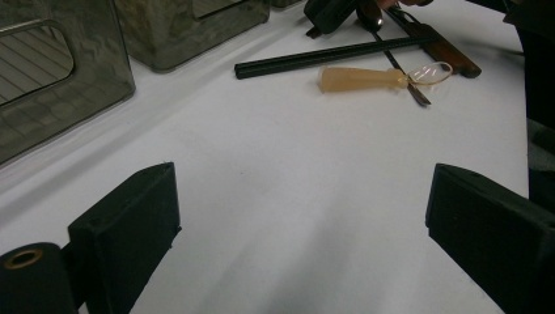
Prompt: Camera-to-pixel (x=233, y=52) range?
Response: About 25.4 cm.

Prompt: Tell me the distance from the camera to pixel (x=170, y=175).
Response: Depth: 8.4 cm.

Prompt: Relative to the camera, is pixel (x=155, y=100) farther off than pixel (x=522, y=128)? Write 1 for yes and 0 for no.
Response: 0

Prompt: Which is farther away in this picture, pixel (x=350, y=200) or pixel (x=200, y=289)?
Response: Pixel (x=350, y=200) is more distant.

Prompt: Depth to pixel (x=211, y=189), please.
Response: Around 16.1 cm.

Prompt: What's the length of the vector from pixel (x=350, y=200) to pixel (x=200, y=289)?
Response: approx 9.6 cm

